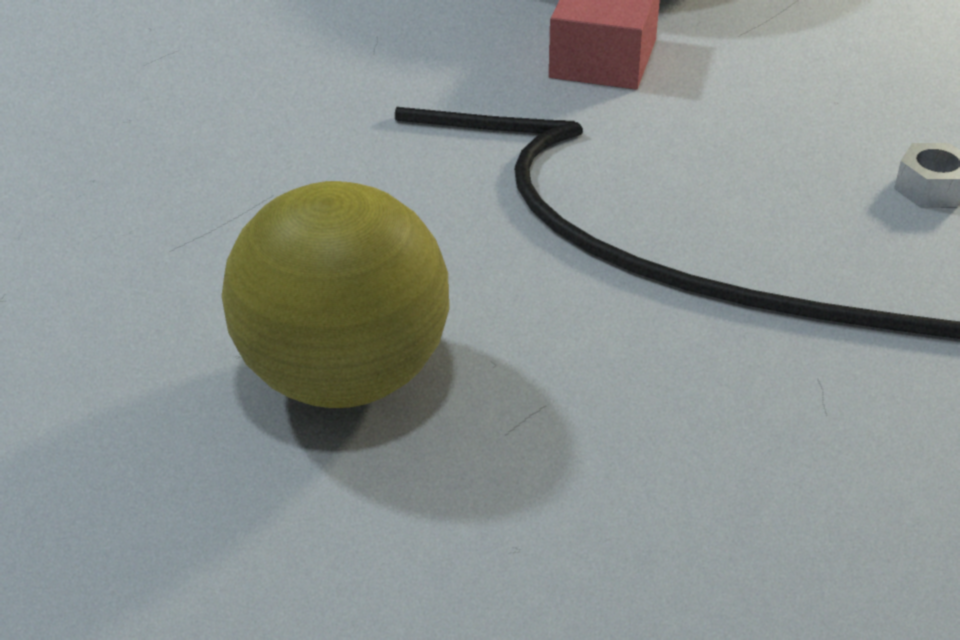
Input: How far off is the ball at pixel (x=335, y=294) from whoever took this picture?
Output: 397 millimeters
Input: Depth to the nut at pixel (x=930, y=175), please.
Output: 522 millimeters
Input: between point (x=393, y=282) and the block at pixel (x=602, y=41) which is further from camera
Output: The block at pixel (x=602, y=41)
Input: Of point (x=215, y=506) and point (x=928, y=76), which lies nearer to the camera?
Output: Point (x=215, y=506)
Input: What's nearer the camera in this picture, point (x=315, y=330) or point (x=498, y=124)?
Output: Point (x=315, y=330)
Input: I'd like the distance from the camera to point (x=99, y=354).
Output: 468 millimeters
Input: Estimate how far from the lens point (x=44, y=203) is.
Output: 537 millimeters
